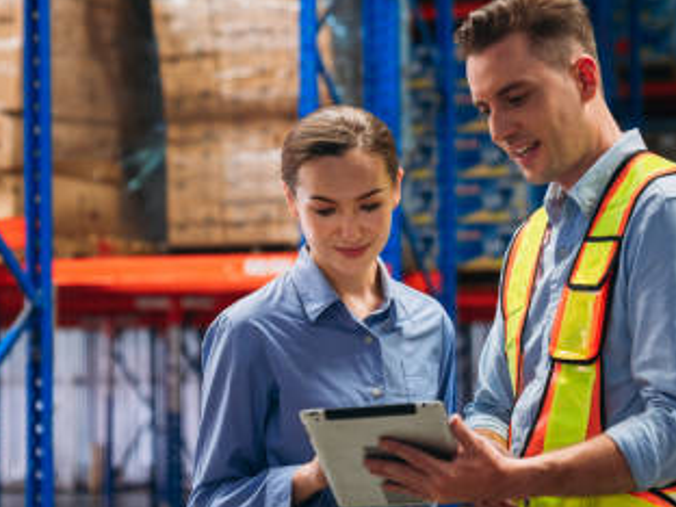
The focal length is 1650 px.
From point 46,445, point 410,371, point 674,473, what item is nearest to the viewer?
point 674,473

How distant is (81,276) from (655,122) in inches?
458

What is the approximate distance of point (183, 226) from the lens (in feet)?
30.6

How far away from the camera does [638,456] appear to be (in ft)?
7.65

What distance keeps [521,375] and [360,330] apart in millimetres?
318

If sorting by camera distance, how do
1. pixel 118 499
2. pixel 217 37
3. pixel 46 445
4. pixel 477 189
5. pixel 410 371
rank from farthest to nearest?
pixel 118 499
pixel 477 189
pixel 217 37
pixel 46 445
pixel 410 371

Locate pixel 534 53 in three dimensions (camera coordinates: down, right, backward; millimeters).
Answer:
(-309, 303, -2549)

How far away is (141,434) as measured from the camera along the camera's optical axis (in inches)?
979

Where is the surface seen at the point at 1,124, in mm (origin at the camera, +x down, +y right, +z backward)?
(-701, -1832, -8914)

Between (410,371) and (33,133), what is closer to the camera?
(410,371)

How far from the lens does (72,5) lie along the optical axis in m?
9.17

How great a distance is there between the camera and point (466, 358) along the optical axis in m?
18.3

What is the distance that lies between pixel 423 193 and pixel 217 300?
2.26 meters

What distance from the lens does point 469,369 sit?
20.0m

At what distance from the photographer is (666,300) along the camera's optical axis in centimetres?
237

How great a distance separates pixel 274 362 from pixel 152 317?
14870 mm

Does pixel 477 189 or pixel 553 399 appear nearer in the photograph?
pixel 553 399

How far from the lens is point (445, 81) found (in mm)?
9902

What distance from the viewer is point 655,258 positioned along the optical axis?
2402mm

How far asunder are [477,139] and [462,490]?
931 cm

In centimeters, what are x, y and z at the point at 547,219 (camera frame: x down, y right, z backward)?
(-6, 35, -279)

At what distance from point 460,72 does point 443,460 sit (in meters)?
9.34

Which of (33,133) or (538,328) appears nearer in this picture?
(538,328)
